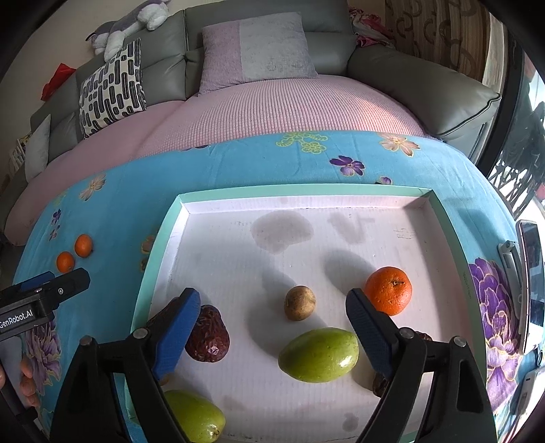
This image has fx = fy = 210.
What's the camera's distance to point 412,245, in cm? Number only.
18.1

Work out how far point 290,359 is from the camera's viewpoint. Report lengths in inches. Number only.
4.6

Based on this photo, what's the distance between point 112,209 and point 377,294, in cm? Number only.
37.6

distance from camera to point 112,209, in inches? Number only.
10.6

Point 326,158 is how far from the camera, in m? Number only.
0.274

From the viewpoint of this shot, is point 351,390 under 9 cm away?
nope

